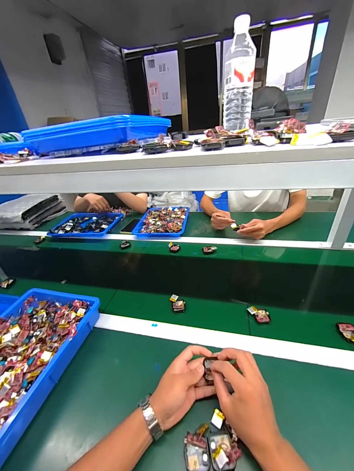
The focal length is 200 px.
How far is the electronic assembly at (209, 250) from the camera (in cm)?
79.3
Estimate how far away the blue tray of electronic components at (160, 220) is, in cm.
102.8
